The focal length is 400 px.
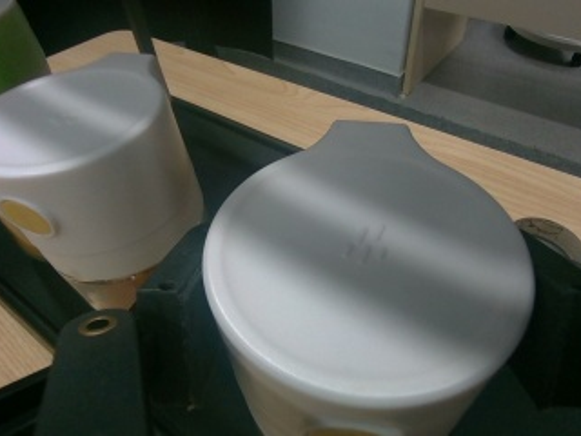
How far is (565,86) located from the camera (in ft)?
5.242

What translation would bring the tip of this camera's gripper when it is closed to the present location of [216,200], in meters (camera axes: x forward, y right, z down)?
(0.170, -0.068, -0.021)

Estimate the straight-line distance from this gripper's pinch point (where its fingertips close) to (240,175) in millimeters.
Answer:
195

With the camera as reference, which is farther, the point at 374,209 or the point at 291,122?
the point at 291,122

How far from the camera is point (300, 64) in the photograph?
5.897 feet

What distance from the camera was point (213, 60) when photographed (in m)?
0.454

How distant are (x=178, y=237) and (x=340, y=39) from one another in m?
1.677

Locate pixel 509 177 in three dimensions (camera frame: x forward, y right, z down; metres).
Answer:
(0.297, 0.171, -0.032)

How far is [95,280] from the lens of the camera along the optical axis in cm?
12.7

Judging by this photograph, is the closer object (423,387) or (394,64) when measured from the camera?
(423,387)

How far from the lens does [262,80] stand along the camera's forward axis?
1.371ft

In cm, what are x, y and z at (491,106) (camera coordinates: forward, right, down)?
(152.2, 80.2, -44.7)

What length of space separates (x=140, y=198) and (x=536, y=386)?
0.104m

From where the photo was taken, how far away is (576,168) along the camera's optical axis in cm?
124.0

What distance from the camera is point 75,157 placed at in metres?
0.106

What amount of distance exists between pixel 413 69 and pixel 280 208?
5.444 ft

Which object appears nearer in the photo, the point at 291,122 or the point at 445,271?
the point at 445,271

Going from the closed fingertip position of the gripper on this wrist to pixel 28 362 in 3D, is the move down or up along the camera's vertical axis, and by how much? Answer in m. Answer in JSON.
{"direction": "down", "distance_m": 0.069}

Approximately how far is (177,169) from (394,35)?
1562 mm

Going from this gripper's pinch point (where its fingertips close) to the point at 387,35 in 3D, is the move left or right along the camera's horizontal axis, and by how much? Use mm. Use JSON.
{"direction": "right", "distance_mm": 355}

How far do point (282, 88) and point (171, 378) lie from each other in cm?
36.9

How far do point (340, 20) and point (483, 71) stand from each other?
701mm

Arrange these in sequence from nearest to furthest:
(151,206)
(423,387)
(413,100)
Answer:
(423,387) → (151,206) → (413,100)

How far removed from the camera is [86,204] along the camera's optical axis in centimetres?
10.6

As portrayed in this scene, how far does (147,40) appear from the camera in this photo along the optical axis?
311mm

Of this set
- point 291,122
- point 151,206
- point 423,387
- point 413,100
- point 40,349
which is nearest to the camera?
point 423,387

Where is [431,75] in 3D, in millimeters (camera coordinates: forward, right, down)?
(1712, 626, -634)
